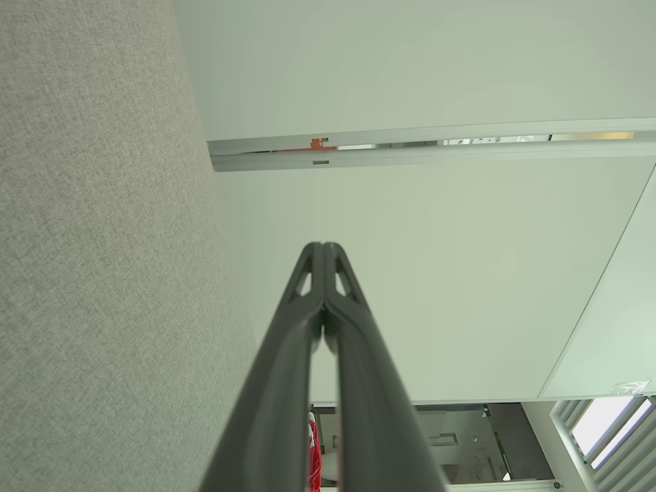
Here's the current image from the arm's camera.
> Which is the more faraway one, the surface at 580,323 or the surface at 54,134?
The surface at 580,323.
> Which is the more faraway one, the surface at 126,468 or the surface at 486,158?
The surface at 486,158.
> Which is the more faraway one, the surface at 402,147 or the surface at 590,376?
The surface at 590,376.
